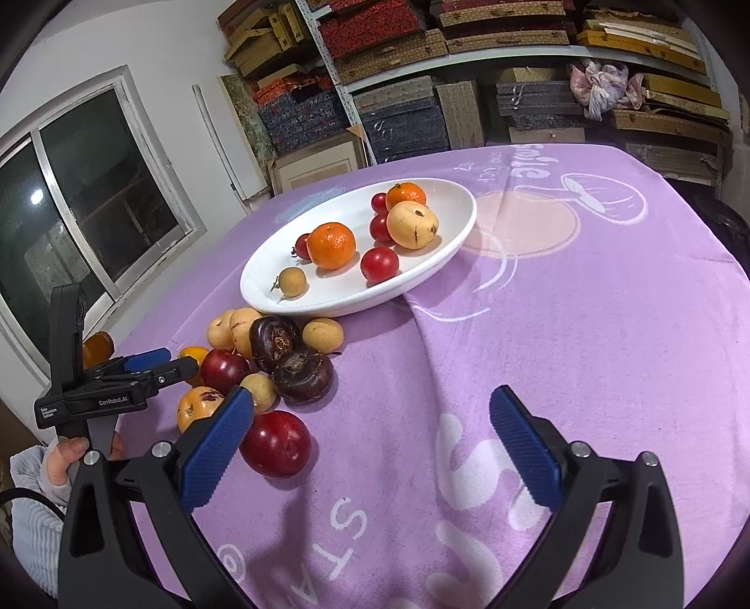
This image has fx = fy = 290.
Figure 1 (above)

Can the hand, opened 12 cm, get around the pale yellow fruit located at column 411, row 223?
Yes

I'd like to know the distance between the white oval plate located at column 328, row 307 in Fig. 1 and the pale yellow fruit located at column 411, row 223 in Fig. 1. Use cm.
10.7 cm

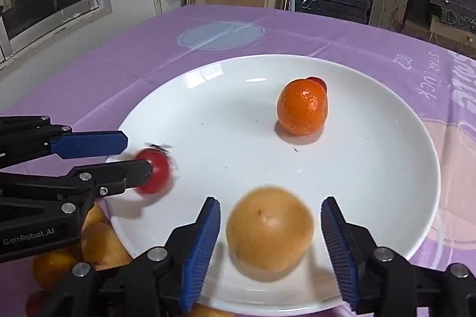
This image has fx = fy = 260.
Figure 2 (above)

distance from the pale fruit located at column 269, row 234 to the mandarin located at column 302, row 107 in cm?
11.3 cm

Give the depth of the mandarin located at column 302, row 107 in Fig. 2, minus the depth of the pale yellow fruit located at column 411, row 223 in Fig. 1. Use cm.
-3.4 cm

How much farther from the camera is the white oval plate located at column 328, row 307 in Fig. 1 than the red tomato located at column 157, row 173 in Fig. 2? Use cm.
2.7 cm

